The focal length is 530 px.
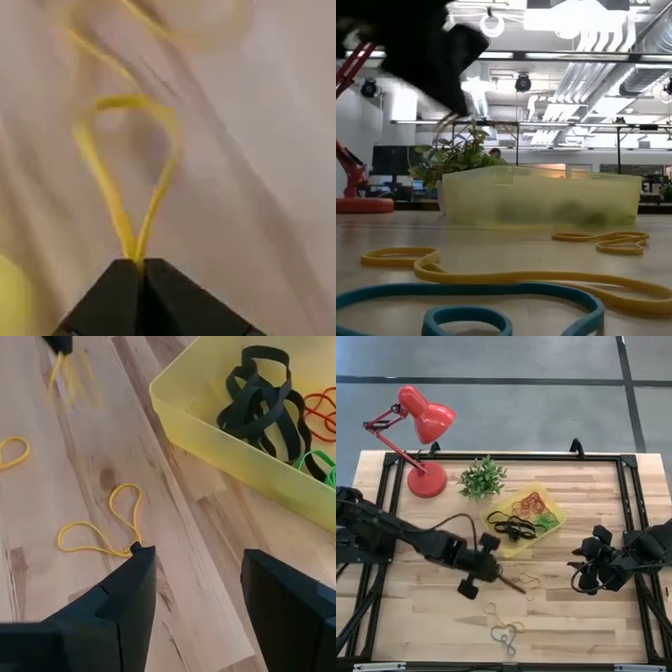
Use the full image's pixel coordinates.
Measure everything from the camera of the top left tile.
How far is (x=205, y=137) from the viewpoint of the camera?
22.7 centimetres

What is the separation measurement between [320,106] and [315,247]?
0.186 feet

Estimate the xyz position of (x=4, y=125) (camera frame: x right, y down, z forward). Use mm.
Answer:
(-78, -20, 243)

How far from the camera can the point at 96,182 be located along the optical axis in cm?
23.0

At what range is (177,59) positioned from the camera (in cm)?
23.6

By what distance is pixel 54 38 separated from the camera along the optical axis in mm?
248

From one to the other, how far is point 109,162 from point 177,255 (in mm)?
50

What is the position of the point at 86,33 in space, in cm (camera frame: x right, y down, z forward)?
(-3.9, -6.3, 24.6)

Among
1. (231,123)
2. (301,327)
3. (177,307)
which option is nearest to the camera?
(177,307)

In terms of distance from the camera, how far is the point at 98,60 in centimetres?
24.2

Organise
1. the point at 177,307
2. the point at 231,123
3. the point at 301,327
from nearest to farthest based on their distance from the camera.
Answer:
1. the point at 177,307
2. the point at 301,327
3. the point at 231,123

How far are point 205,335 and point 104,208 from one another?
0.520 feet

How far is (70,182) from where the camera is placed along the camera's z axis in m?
0.232

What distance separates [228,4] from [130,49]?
0.046 meters

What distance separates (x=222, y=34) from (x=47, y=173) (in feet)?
0.321

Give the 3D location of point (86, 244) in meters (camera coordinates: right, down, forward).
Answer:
(-0.036, 0.033, 0.225)

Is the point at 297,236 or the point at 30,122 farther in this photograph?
the point at 30,122

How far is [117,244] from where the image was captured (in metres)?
0.223

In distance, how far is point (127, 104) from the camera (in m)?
0.235

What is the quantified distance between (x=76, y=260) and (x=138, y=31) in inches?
4.19

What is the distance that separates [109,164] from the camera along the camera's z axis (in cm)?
23.1

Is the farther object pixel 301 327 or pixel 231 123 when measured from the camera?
pixel 231 123

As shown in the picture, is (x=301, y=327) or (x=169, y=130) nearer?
(x=301, y=327)
